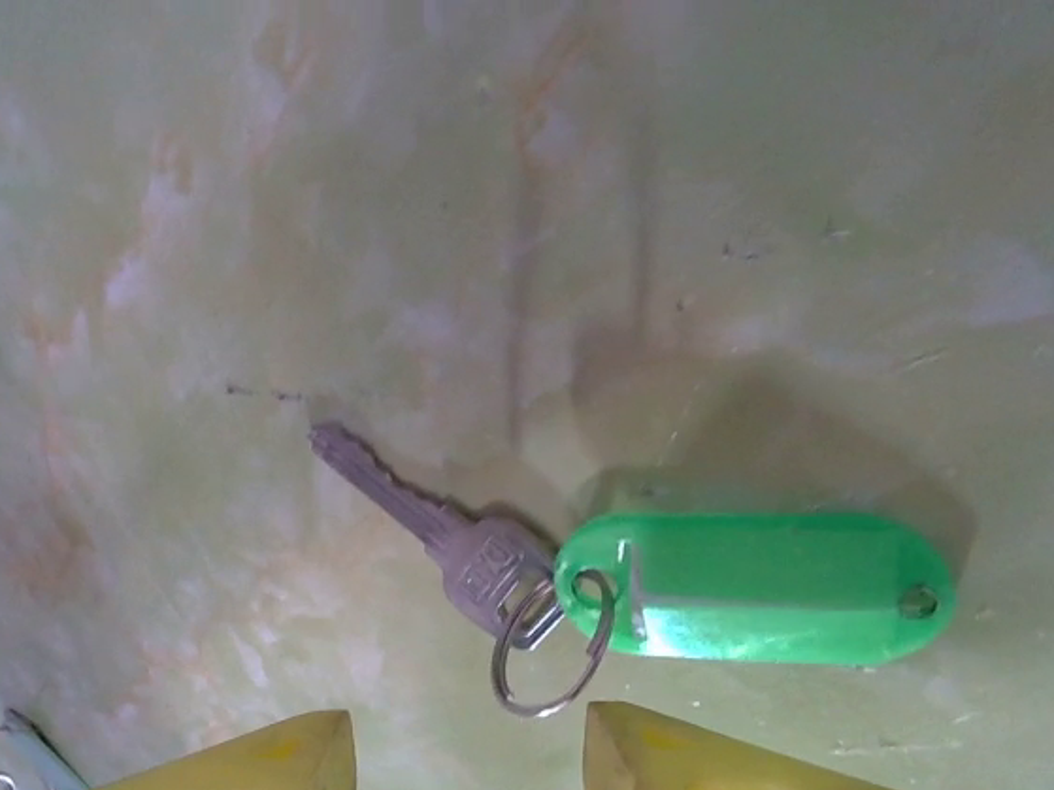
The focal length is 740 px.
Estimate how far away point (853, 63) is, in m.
0.07
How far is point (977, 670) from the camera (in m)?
0.09
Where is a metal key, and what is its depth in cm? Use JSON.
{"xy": [494, 564], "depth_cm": 12.0}
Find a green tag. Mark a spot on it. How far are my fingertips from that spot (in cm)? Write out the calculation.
Where the fingertips would meet: pixel (469, 741), depth ≈ 9.3 cm
Green tag: pixel (847, 589), depth ≈ 8.9 cm
Forward = object depth - fingertip depth = 8.9 - 9.3 = -0.4 cm
Right of the fingertips ≈ 4.6 cm
Down from the fingertips ≈ -2.0 cm
Straight-line distance = √(forward² + right² + down²) = √((-0.4)² + 4.6² + (-2.0)²) = 5.0 cm
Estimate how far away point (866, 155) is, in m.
0.07
